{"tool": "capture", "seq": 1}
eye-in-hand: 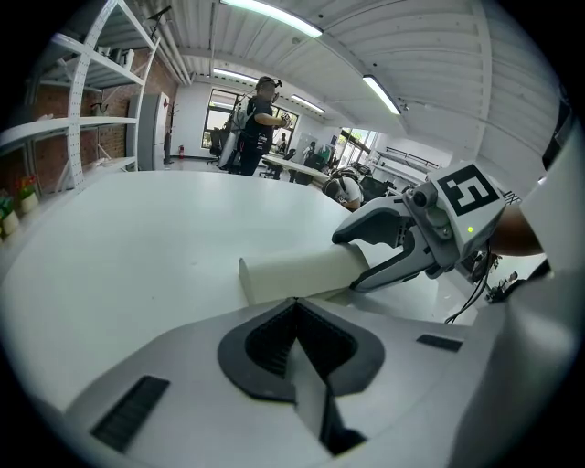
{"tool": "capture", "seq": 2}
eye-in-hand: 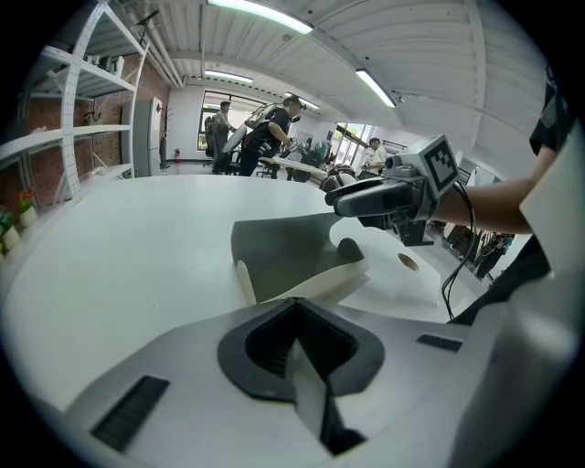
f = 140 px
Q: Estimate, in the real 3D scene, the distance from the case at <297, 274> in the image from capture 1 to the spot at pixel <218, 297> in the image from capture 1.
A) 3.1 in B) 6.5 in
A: A) 3.1 in
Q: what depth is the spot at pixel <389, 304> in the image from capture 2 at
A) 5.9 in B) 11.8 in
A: A) 5.9 in
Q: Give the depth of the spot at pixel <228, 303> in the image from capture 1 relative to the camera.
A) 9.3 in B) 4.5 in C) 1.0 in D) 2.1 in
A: B) 4.5 in
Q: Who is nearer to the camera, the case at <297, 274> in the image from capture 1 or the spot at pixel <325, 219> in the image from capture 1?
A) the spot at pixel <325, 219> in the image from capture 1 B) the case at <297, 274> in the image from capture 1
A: B) the case at <297, 274> in the image from capture 1
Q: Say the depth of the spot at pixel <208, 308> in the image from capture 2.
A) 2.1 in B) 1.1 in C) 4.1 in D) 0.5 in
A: C) 4.1 in
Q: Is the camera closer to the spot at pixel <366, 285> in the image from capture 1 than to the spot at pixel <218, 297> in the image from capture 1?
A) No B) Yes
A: A) No
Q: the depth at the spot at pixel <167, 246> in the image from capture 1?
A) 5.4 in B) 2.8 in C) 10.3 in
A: A) 5.4 in
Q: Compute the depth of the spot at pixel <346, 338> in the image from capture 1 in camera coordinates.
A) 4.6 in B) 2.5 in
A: B) 2.5 in
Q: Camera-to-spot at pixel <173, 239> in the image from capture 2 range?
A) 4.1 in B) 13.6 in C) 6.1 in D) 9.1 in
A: C) 6.1 in
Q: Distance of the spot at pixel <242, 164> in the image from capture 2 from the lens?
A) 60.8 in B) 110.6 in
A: A) 60.8 in
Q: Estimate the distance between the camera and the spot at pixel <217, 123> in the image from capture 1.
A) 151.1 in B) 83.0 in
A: A) 151.1 in
